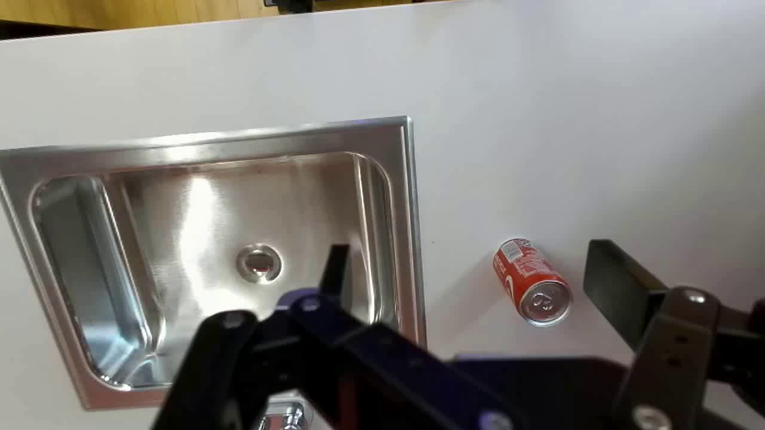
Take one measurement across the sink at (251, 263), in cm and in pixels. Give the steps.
Actual size ≈ 48.2 cm
Opposite edges: (32, 282), (419, 249)
Apparent size = √((419 − 32)² + (282 − 249)²) = 388 px
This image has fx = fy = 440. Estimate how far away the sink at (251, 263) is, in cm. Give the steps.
Distance from the camera = focal length × actual size ÷ apparent size = 440 × 48.2 ÷ 388 = 54.7 cm
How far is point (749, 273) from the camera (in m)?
0.55
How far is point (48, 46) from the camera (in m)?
0.46
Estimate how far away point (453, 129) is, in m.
0.49
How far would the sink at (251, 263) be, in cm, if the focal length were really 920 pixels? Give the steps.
Distance from the camera = focal length × actual size ÷ apparent size = 920 × 48.2 ÷ 388 = 114.3 cm
